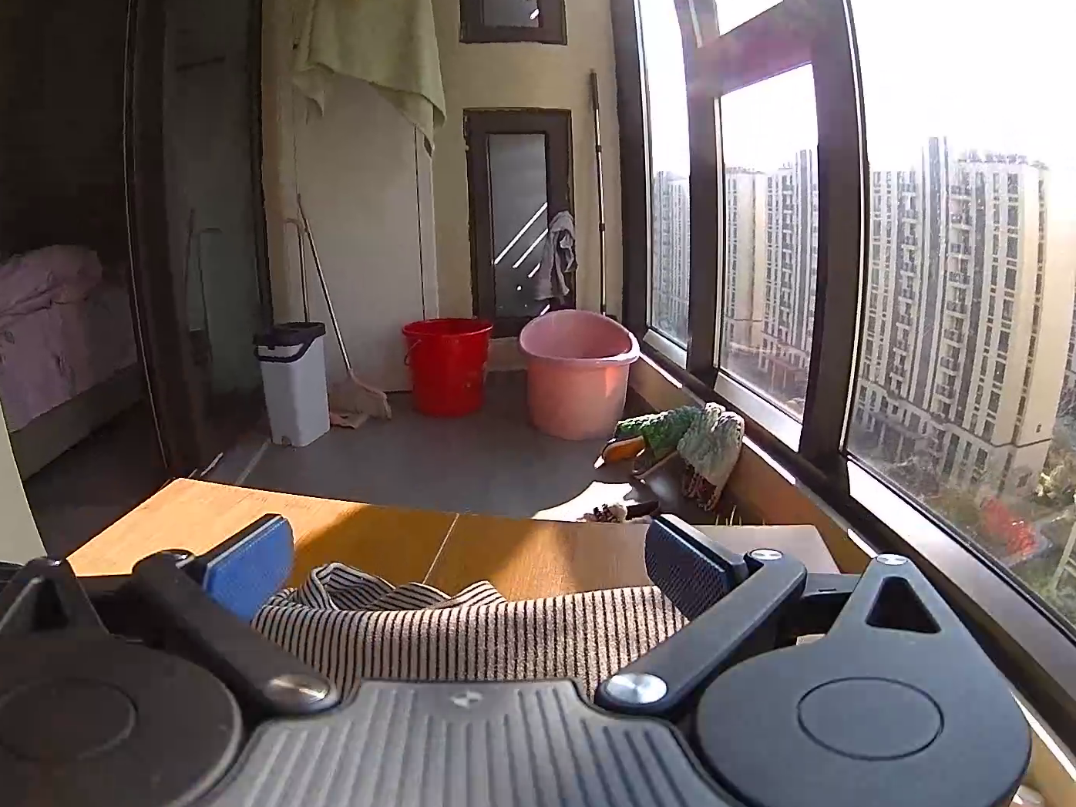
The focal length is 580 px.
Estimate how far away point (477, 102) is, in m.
2.172
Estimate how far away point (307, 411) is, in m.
1.917
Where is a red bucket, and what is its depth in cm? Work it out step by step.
Location: (448, 351)
Opposite edges: (409, 367), (485, 367)
Span in pixels = 485 - 409 = 76 px
Real span ≈ 28.2 cm
Depth = focal length * real span / span in pixels = 580 * 28.2 / 76 = 215.2 cm
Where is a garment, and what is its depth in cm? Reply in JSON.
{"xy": [375, 35], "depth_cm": 172.6}
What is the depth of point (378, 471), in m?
1.755
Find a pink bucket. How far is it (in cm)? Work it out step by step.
Location: (573, 410)
Opposite edges: (528, 361), (626, 389)
Span in pixels = sqrt((626 - 528)^2 + (389 - 361)^2) = 102 px
Real span ≈ 34.3 cm
Depth = focal length * real span / span in pixels = 580 * 34.3 / 102 = 195.0 cm
